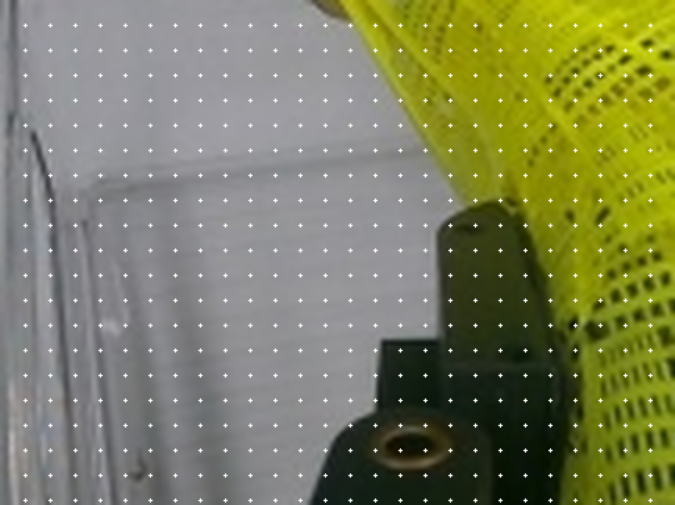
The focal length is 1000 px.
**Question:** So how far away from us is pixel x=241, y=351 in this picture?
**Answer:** Roughly 24.5 centimetres.

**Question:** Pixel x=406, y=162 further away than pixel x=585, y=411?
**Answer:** yes

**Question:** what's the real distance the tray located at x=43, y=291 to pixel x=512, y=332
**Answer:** That's roughly 19.3 centimetres.

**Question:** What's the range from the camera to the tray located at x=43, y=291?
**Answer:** It's 25.3 centimetres away.

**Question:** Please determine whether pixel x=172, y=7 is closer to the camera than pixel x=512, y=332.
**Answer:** no

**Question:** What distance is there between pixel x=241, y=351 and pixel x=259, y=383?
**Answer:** Approximately 1.0 centimetres.

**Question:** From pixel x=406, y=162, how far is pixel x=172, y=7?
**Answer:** They're about 9.1 centimetres apart.

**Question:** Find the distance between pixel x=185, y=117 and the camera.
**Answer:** Depth: 28.6 centimetres.

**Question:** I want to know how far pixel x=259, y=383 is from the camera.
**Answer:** I'd say 24.0 centimetres.

